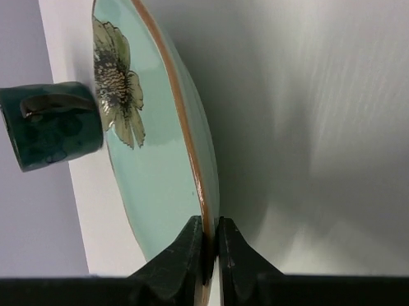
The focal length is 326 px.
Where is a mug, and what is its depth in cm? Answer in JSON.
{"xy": [50, 123], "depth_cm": 31.4}
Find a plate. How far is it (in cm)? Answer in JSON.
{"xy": [156, 148], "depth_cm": 20.7}
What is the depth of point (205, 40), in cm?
16.9
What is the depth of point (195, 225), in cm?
13.0
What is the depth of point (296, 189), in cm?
14.3
